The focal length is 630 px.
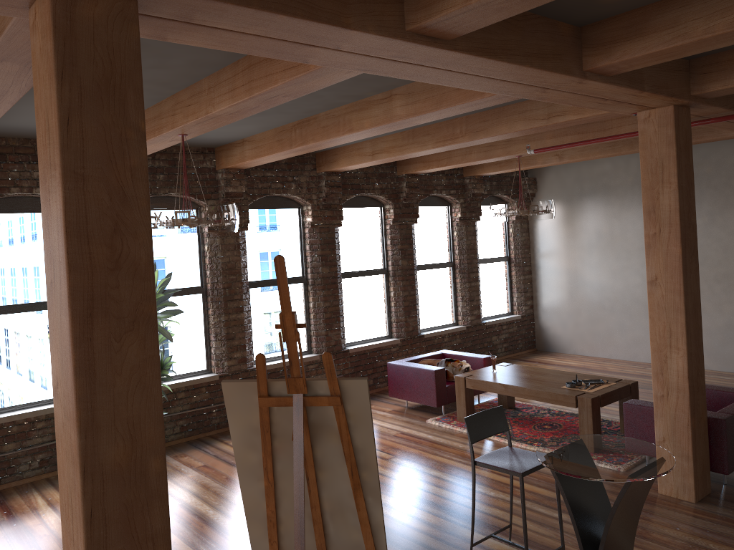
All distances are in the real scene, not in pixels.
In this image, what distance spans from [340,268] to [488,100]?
4.69 meters

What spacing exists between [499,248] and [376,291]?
9.81ft

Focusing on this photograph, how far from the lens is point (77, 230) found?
209cm

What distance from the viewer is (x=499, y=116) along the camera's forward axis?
20.2 feet

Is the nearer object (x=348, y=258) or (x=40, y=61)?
(x=40, y=61)

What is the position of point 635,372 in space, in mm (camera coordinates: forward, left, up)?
(9340, -3949, -1871)

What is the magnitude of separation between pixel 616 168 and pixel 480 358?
425 cm

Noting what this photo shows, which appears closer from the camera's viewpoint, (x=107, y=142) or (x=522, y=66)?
(x=107, y=142)

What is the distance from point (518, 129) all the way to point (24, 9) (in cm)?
456

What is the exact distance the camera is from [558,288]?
11.1m

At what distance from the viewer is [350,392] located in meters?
2.87

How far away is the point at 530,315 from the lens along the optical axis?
453 inches

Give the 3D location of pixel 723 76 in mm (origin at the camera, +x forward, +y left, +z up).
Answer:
(4585, -2575, 1219)

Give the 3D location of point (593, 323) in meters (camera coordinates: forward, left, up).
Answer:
(10.64, -3.80, -1.30)

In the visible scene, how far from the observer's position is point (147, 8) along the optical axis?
7.69 feet

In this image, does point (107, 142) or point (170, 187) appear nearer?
point (107, 142)

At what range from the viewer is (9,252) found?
638 cm

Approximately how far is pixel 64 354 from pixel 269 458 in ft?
4.04

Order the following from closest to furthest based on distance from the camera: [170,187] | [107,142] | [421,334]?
[107,142] → [170,187] → [421,334]

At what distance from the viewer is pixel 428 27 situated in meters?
2.86

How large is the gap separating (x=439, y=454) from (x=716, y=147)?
6.11 m

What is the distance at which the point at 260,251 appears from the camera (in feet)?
26.9

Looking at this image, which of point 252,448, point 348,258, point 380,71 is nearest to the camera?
point 252,448
